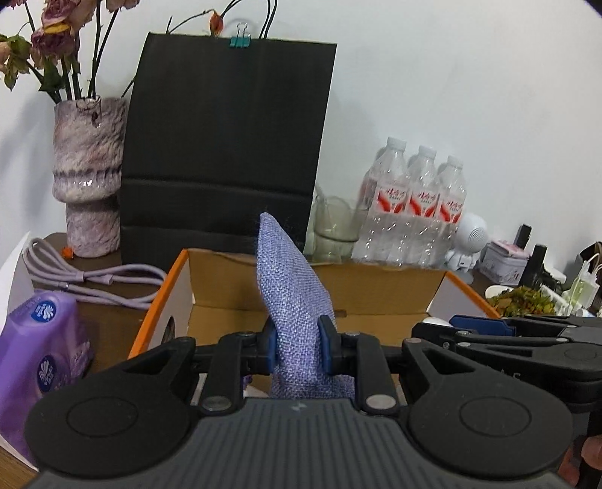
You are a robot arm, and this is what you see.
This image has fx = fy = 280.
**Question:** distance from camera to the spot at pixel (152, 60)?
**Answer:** Approximately 25.5 cm.

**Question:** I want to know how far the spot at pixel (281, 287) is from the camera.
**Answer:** Approximately 14.0 cm.

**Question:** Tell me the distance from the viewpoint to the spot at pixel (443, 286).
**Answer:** Approximately 34.1 cm.

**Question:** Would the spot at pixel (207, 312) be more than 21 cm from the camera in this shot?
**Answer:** Yes.

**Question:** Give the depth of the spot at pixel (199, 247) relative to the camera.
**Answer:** Approximately 35.4 cm.

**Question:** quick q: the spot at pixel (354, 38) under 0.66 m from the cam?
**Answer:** Yes.

